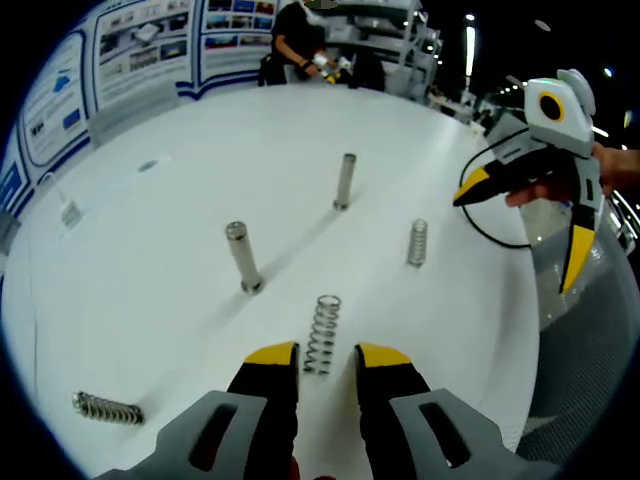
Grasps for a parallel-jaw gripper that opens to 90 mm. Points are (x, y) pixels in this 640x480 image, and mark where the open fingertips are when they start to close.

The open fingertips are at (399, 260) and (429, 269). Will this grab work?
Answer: No

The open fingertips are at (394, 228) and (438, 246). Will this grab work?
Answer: Yes

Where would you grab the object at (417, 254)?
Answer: [[398, 236], [435, 249]]

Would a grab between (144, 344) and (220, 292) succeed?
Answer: No

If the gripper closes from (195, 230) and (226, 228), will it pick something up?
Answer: No

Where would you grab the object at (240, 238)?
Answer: [[225, 264], [264, 263]]

